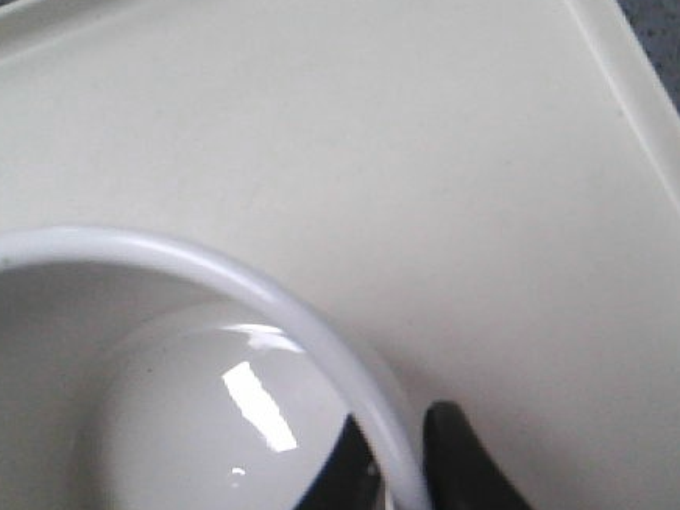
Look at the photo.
distance camera the point at (216,347)
A. 179 mm B. 109 mm
A
Can you tell me which is farther away, the point at (216,376) or the point at (230,177)?
A. the point at (216,376) B. the point at (230,177)
B
How far off is the point at (484,214) from the point at (262,187)?
A. 203 mm B. 40 mm C. 69 mm D. 118 mm
C
Along the viewing direction, how far away is the point at (306,255)?
A. 463 mm B. 233 mm
B
the depth at the point at (484,214)?
A. 233 mm B. 156 mm
A
Estimate how far from the lens the point at (262,187) is.
A. 237 mm B. 167 mm
A
What's the distance from my viewpoint to the point at (159,81)?
A. 245 mm B. 939 mm C. 125 mm D. 480 mm
A
Work out how far the point at (159,81) is from the point at (230,177).
A. 38 mm B. 76 mm C. 9 mm D. 19 mm
A
